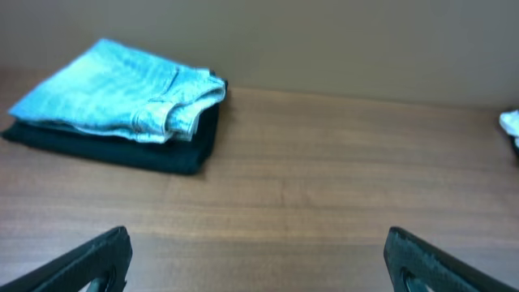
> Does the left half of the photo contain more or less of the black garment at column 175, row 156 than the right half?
more
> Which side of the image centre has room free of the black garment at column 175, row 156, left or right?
right
